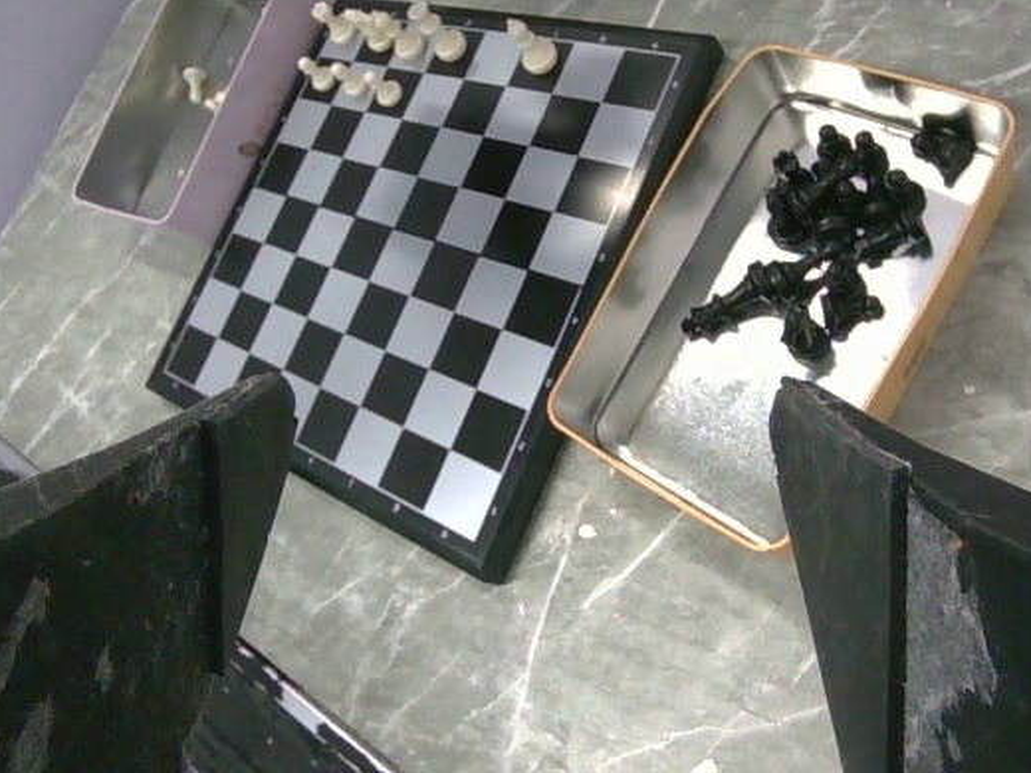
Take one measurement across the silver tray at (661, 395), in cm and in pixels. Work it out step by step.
Real size ≈ 20.5 cm
Edge pixels: (670, 498), (896, 75)
Apparent size = √((896 - 670)² + (498 - 75)²) = 480 px
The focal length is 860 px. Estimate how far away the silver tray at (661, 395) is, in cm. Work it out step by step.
Depth = focal length × real size / apparent size = 860 × 20.5 / 480 = 36.7 cm
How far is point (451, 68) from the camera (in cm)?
50.2
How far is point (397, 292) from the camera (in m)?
0.46
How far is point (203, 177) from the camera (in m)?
0.54
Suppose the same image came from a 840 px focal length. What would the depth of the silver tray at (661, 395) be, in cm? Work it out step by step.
Depth = focal length × real size / apparent size = 840 × 20.5 / 480 = 35.9 cm
